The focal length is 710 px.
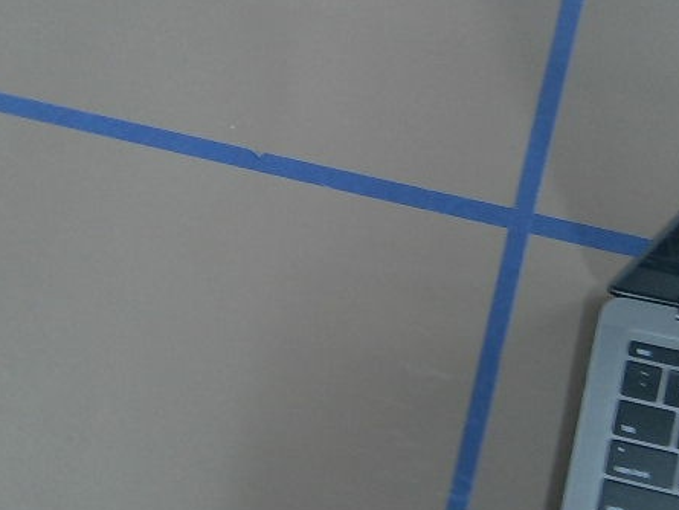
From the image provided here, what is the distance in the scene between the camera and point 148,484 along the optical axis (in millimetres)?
364

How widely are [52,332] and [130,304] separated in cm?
4.5

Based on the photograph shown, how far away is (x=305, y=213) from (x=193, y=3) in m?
0.123

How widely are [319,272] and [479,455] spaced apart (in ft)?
0.390

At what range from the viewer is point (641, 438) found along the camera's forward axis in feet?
1.093

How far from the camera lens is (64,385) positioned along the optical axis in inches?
14.54

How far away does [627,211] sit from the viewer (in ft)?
1.119

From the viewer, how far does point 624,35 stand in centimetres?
34.1

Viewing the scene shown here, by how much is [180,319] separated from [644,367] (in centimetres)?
22.7

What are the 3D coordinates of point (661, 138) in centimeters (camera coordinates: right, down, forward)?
(15.4, -5.6, 33.9)

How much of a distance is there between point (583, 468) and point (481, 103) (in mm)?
181

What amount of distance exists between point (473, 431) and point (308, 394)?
0.083 metres

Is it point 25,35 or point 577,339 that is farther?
point 25,35

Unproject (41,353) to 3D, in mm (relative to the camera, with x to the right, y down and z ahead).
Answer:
(-156, 51, 371)

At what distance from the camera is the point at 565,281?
1.128 feet

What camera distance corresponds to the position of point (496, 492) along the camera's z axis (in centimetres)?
34.7

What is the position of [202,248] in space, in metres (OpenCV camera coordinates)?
(-0.070, -0.004, 0.362)

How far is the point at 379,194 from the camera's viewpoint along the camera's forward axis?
0.353 metres

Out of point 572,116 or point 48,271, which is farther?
point 48,271

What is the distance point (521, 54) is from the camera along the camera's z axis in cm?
34.6
